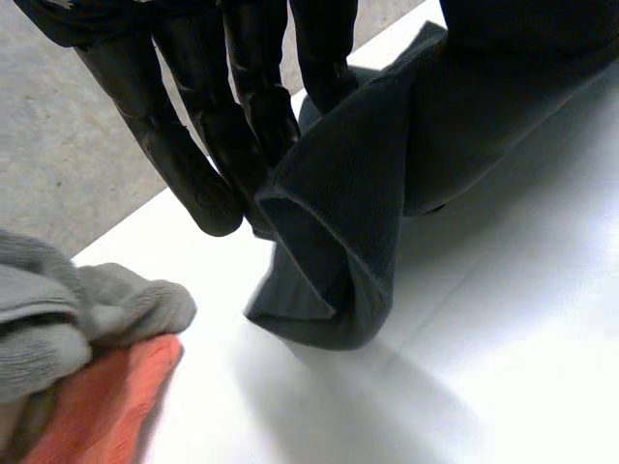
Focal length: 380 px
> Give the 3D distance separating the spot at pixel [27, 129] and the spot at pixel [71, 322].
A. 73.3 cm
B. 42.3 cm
B.
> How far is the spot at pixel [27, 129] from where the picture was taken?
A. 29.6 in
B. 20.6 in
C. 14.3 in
B.
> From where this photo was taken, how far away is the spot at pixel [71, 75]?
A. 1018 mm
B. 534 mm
B.
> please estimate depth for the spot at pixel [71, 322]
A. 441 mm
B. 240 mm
B.
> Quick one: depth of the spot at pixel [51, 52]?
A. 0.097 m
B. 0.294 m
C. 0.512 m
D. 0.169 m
C.
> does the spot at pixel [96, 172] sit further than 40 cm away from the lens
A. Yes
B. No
A.
